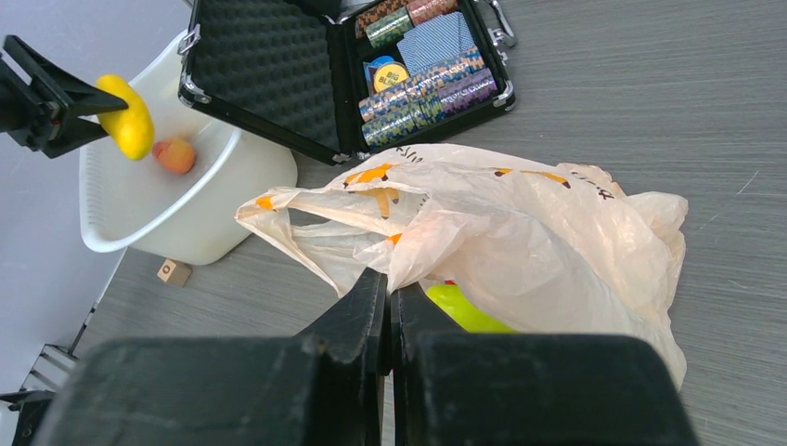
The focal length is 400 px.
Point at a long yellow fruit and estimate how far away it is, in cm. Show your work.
Position in the image: (126, 124)
Edge pixels: (105, 130), (142, 101)
Size in the image = √((142 − 105)² + (130 − 101)²) = 47 px
Actual size ≈ 6.1 cm
Depth = focal length × actual size ÷ size in the image = 400 × 6.1 ÷ 47 = 51.9 cm
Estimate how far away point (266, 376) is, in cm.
3.2
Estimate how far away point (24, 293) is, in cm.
66.8
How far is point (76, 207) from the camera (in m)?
0.717
